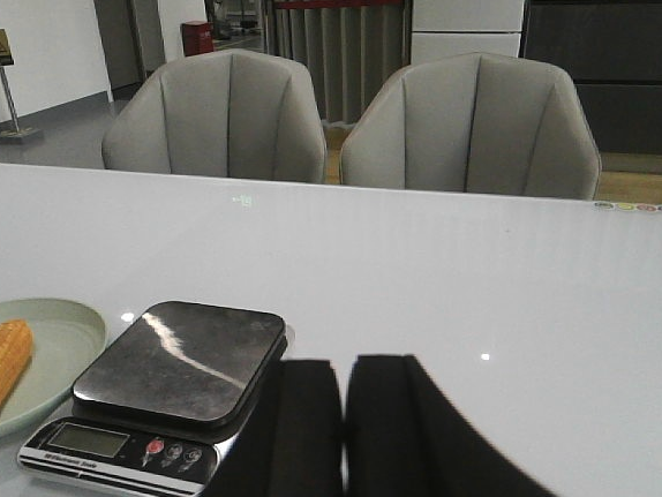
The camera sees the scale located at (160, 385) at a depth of forty-four centimetres.
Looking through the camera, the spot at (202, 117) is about one hundred twenty-seven centimetres away.
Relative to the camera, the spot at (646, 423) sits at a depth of forty-five centimetres.
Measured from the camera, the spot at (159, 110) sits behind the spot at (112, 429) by eighty-three centimetres.
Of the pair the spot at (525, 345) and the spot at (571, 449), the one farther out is the spot at (525, 345).
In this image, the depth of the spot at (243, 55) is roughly one hundred twenty-five centimetres.
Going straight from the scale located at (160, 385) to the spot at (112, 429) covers four centimetres.
